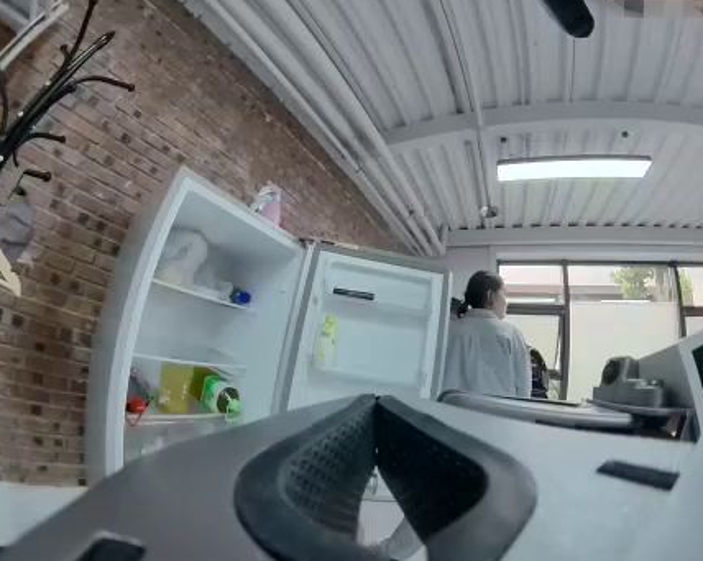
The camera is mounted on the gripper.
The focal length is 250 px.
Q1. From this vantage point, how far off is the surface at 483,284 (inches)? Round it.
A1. 39 in

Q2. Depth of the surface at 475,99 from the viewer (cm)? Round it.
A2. 126 cm

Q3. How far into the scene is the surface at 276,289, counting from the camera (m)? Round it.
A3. 0.87 m

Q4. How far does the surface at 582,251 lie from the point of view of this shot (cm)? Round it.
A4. 251 cm

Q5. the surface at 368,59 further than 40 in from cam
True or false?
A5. True

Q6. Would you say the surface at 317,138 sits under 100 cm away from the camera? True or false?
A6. False

